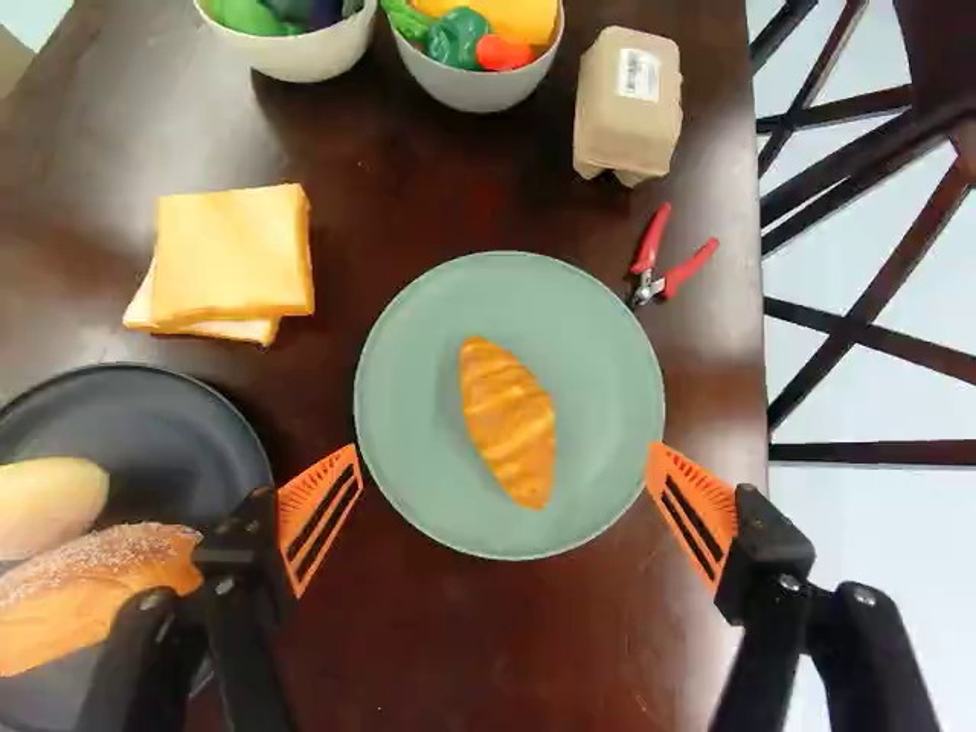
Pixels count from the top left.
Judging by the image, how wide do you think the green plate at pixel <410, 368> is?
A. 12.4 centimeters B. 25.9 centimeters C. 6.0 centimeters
B

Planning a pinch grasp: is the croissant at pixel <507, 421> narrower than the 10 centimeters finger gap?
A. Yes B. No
A

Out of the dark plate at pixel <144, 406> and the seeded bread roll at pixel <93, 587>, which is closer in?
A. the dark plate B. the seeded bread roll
B

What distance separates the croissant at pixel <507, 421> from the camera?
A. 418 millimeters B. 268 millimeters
B

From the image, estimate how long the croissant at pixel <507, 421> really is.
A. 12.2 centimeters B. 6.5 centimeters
A

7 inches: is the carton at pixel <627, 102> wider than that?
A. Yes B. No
B

